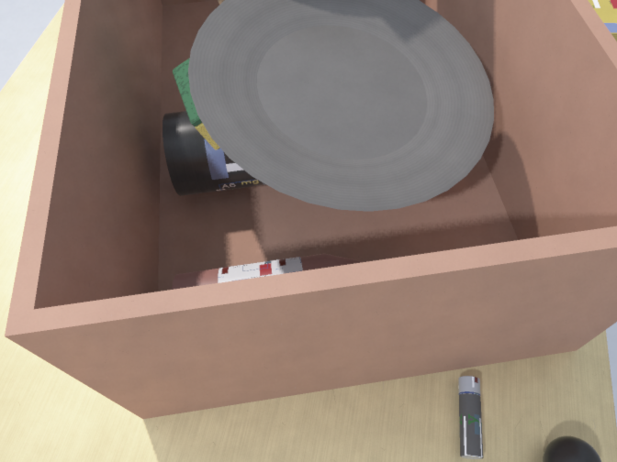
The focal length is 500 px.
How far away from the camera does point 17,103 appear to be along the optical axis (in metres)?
0.649

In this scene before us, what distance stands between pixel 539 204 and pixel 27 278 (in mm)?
421

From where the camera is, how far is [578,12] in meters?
0.370

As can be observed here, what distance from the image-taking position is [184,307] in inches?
10.14

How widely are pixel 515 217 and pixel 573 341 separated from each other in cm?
14.2

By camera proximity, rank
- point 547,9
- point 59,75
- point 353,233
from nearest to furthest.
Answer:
1. point 59,75
2. point 547,9
3. point 353,233

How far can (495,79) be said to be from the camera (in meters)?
0.521

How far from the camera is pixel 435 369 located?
0.444 metres

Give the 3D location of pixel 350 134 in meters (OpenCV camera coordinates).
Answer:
(0.035, -0.082, 0.419)

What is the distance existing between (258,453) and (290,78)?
32.5 cm

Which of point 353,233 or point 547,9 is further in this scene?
point 353,233

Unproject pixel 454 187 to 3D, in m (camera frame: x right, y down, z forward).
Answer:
(0.164, -0.049, 0.556)

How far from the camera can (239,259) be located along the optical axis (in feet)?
1.696

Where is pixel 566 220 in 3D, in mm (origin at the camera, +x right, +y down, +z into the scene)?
(222, -9, 424)

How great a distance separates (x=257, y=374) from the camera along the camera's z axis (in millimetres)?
375

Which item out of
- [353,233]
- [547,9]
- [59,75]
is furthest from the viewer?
[353,233]

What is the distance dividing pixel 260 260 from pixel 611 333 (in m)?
1.061

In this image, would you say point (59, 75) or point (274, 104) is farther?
point (274, 104)

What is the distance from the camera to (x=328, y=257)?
0.454m

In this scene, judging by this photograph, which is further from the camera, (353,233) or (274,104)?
(353,233)

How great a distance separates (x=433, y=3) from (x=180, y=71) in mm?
377

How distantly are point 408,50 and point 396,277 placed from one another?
0.290 metres

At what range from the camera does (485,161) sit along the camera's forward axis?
57.3 cm
